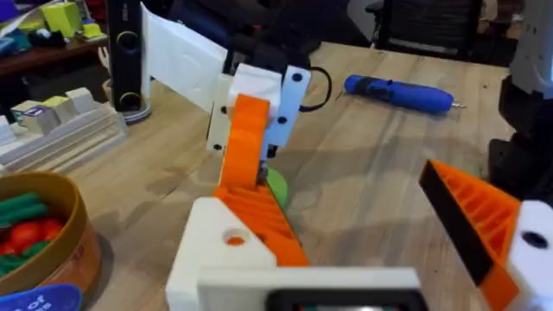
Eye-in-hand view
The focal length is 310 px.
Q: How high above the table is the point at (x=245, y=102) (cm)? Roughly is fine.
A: 21 cm
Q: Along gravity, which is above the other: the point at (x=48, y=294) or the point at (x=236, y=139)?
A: the point at (x=236, y=139)
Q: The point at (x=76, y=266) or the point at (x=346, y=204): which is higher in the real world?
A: the point at (x=76, y=266)
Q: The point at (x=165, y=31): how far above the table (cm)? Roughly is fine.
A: 22 cm
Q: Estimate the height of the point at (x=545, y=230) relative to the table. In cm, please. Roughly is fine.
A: 22 cm
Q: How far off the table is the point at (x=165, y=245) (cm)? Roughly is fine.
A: 0 cm
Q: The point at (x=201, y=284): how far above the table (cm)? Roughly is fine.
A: 23 cm
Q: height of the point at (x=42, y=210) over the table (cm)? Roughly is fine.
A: 7 cm
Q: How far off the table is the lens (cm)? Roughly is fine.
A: 29 cm
